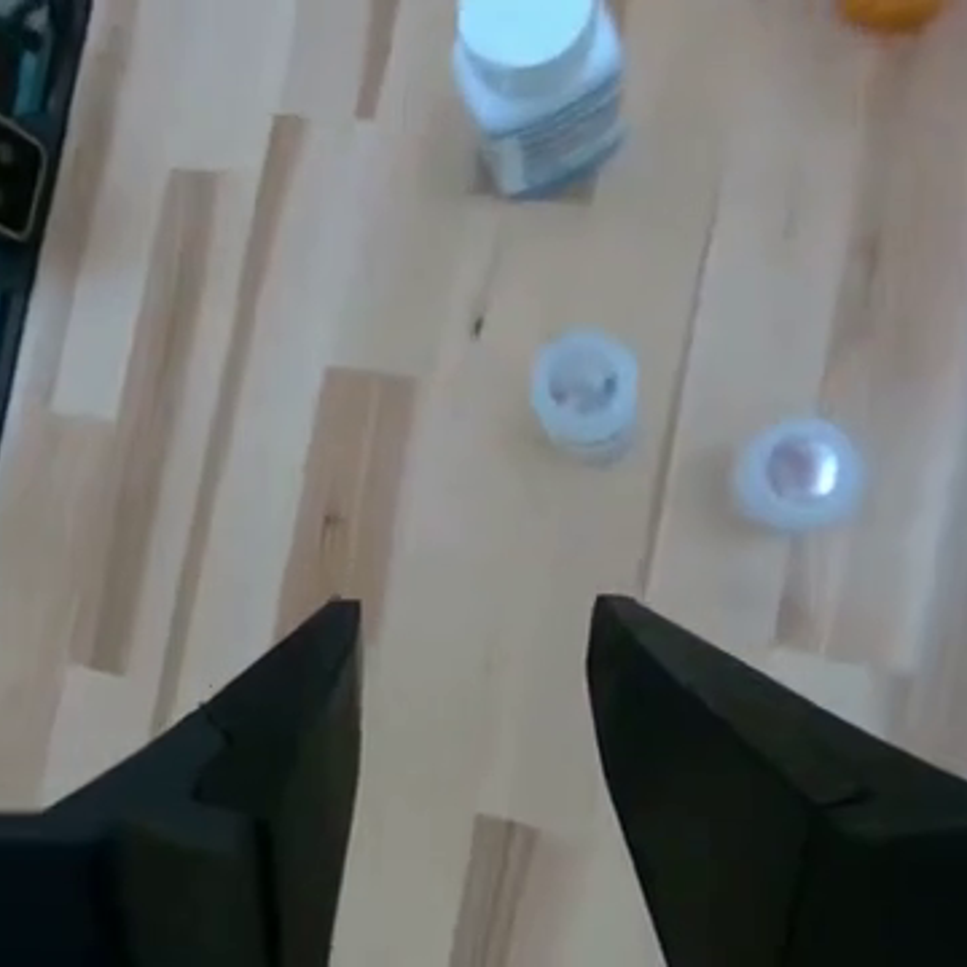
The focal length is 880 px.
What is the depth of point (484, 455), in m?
0.322
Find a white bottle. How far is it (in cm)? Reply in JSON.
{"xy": [535, 44], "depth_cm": 24.5}
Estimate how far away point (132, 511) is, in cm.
35.8
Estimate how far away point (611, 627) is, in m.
0.098
